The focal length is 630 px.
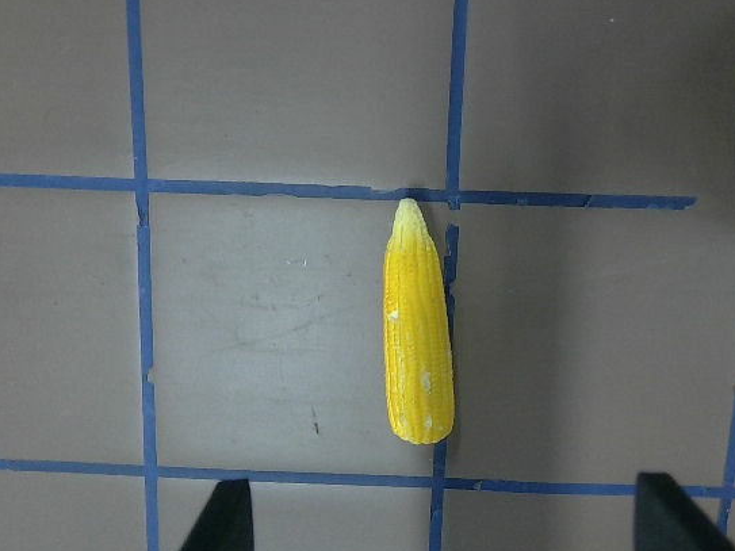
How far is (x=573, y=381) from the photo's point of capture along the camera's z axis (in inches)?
19.71

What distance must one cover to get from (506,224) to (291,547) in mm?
330

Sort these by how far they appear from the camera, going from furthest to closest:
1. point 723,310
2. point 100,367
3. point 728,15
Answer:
point 100,367 → point 723,310 → point 728,15

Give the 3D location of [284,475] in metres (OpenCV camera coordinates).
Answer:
(-0.069, 0.168, 0.531)

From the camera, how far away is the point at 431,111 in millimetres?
463

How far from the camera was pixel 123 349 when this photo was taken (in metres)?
0.516

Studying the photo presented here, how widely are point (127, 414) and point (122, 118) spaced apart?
0.785 feet

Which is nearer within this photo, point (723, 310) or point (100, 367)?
point (723, 310)

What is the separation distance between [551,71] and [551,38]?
23mm

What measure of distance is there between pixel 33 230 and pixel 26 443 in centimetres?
18.1

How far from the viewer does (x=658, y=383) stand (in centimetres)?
49.7

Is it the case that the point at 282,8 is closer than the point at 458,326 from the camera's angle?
Yes

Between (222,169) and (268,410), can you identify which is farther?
(268,410)

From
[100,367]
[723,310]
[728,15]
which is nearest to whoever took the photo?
[728,15]

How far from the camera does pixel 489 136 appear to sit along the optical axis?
0.465m

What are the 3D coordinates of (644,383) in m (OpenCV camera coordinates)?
(0.223, 0.087, 0.497)

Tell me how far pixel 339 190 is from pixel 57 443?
31.9 centimetres

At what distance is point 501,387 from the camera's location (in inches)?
19.89

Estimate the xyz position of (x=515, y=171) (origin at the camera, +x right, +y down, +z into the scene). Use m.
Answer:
(0.112, -0.079, 0.469)

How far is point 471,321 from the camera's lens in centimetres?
49.6

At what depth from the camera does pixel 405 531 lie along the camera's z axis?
53.6cm

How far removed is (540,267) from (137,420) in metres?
0.351

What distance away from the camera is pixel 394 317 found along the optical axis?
453mm
